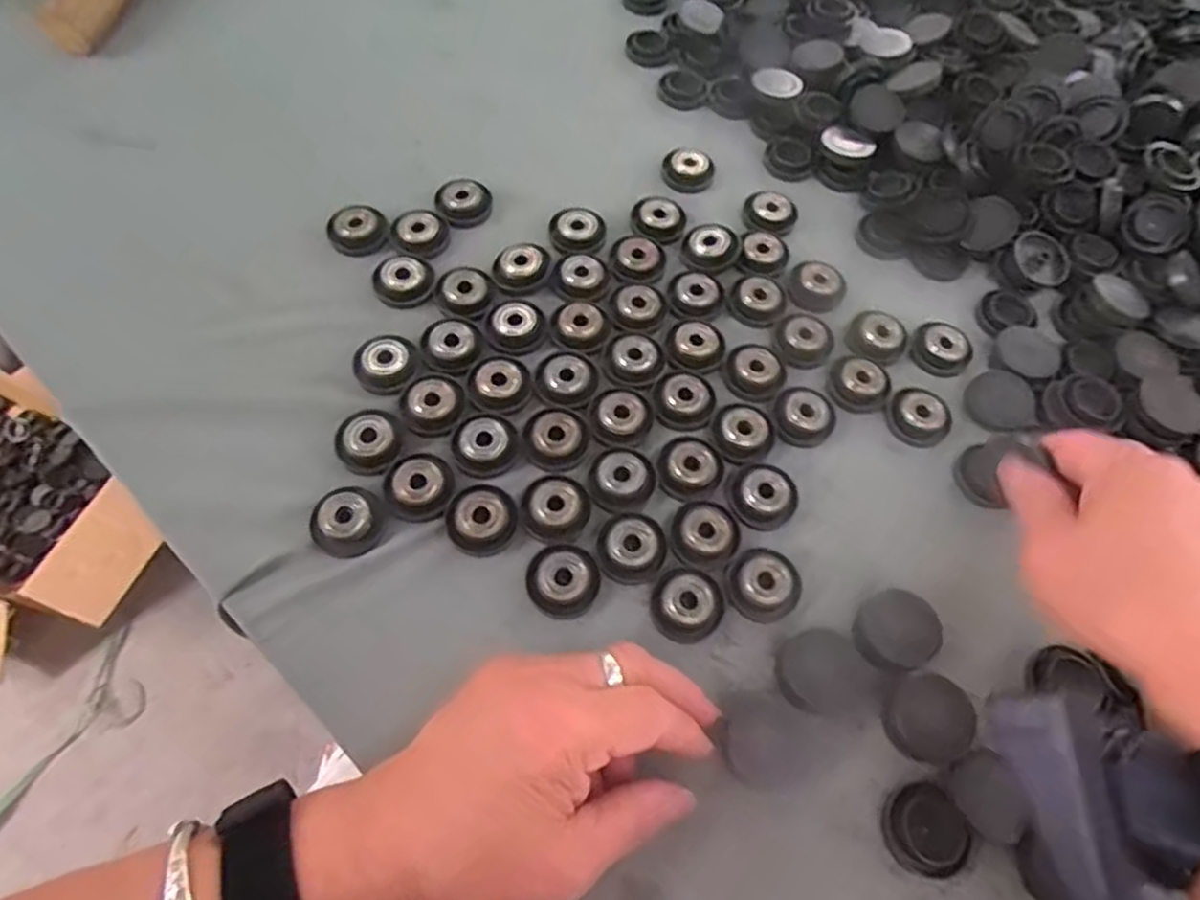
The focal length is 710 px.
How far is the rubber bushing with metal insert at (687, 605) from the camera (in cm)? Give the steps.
Endpoints: (686, 567), (686, 643)
True size: about 3.3 cm
Size in the image = 643 - 567 = 76 px
Depth = focal length * true size / size in the image = 710 * 3.3 / 76 = 30.8 cm
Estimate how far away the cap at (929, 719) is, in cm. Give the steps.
Endpoints: (881, 718), (977, 718)
True size: about 3.9 cm
Size in the image = 977 - 881 = 96 px
Depth = focal length * true size / size in the image = 710 * 3.9 / 96 = 28.8 cm
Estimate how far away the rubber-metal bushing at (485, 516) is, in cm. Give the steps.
Endpoints: (445, 520), (517, 520)
True size: about 3.2 cm
Size in the image = 517 - 445 = 72 px
Depth = focal length * true size / size in the image = 710 * 3.2 / 72 = 31.6 cm
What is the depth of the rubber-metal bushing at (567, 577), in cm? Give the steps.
Endpoints: (525, 581), (601, 581)
True size: about 3.3 cm
Size in the image = 601 - 525 = 76 px
Depth = focal length * true size / size in the image = 710 * 3.3 / 76 = 30.8 cm
